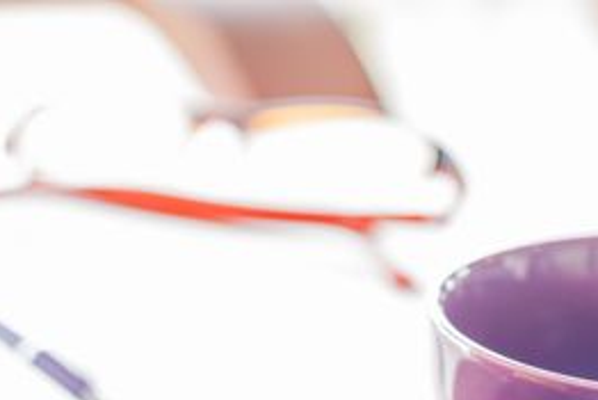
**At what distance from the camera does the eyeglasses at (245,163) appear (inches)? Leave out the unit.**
27.3

